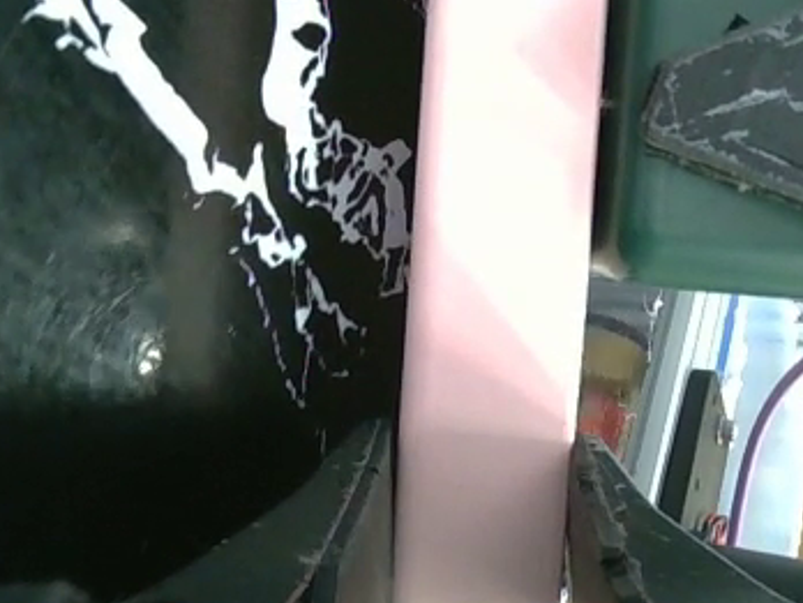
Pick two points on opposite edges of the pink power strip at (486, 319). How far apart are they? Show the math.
True size ≈ 2.5 cm
Endpoints: (409, 314), (582, 326)
Size in the image = sqrt((582 - 409)^2 + (326 - 314)^2) = 173 px
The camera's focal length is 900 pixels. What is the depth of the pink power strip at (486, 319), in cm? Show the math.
Depth = focal length * true size / size in the image = 900 * 2.5 / 173 = 13.0 cm
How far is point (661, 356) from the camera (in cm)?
37.2
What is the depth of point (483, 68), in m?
0.130
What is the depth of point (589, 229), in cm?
14.1
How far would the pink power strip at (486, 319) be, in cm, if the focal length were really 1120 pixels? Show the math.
Depth = focal length * true size / size in the image = 1120 * 2.5 / 173 = 16.2 cm
